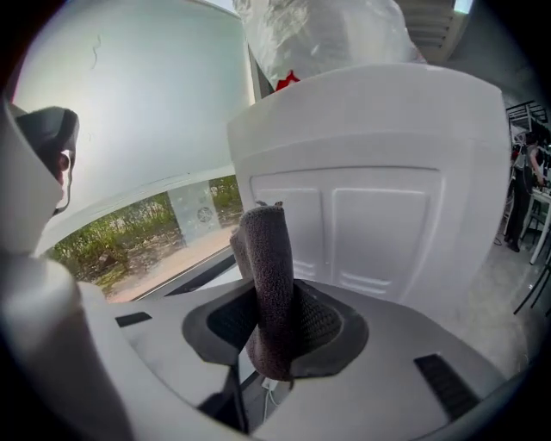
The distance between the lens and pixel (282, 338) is 81 millimeters.
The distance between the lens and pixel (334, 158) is 89 millimeters.
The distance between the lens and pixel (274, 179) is 128 millimeters.
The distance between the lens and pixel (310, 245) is 130 millimeters.
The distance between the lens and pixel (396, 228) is 78 millimeters.
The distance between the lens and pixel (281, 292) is 85 millimeters.
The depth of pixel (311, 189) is 109 millimeters.
